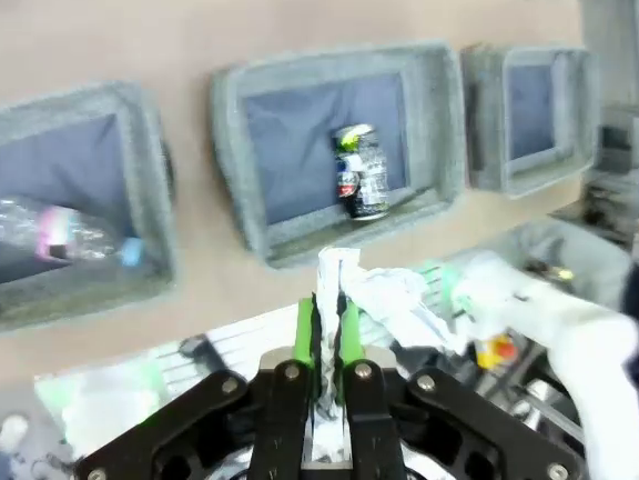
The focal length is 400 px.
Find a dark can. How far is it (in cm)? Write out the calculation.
Position in the image: (361, 160)
Opposite edges: (357, 124), (365, 219)
Size in pixels = sqrt((365 - 357)**2 + (219 - 124)**2) = 95 px
True size ~ 11.2 cm
Depth = focal length * true size / size in pixels = 400 * 11.2 / 95 = 47.2 cm
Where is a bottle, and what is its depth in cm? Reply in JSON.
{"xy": [60, 235], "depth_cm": 35.8}
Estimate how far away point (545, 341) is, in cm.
64.3
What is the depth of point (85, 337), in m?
0.45
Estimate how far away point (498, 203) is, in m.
0.64
